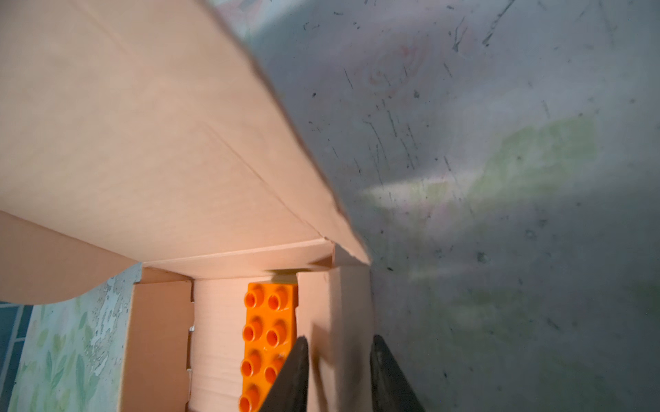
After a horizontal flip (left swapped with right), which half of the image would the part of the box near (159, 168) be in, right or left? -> Right.
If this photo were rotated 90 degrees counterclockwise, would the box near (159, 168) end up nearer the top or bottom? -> Bottom.
